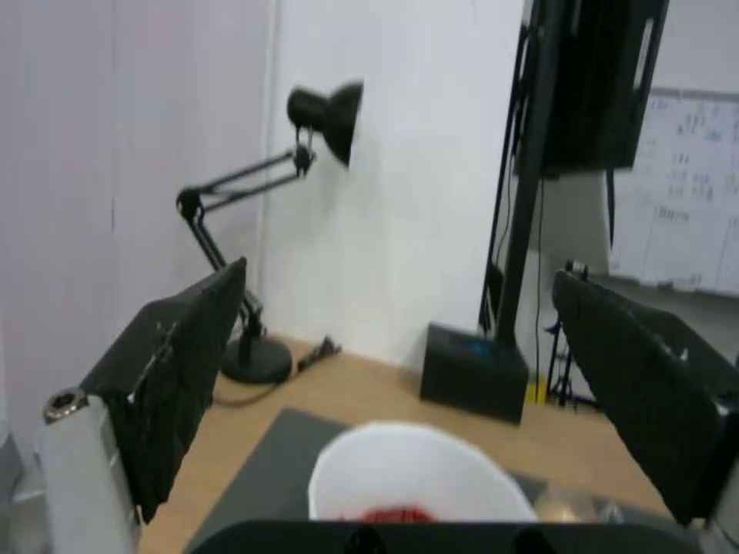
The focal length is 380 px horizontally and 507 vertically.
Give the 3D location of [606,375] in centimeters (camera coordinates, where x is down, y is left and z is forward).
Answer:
(1.8, -6.1, 9.5)

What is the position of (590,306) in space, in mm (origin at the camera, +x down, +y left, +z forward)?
(6, -60, 100)

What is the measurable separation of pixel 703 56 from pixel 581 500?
112.45 inches

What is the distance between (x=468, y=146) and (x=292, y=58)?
425 millimetres

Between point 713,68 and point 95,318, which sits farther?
point 713,68

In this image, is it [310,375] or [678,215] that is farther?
[678,215]

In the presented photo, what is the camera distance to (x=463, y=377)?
0.736 meters

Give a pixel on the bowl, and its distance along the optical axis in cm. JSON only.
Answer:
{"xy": [416, 470], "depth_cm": 46.7}

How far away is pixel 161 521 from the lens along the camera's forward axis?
0.428 m

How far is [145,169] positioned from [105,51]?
0.208 metres

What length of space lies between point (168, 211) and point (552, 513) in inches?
36.76

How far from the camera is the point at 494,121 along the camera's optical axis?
777 mm

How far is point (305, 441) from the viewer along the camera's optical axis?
59.5cm

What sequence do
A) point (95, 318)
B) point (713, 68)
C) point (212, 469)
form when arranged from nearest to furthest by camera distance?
point (212, 469) < point (95, 318) < point (713, 68)

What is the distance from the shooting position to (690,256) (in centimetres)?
254.7

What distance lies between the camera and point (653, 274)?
2591 millimetres

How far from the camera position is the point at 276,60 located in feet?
2.811

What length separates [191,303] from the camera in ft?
0.315
